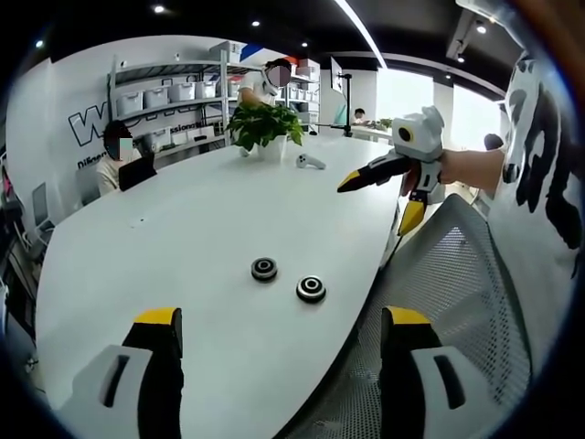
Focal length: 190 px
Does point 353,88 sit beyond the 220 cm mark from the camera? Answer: Yes
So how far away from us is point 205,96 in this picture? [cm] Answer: Estimated at 181.3 cm.
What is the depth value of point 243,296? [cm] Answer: I'd estimate 27.6 cm.
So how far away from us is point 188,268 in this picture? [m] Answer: Somewhere near 0.319 m.
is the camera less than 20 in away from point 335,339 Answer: Yes
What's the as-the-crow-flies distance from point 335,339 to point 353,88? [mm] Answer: Straight line: 5949 mm.
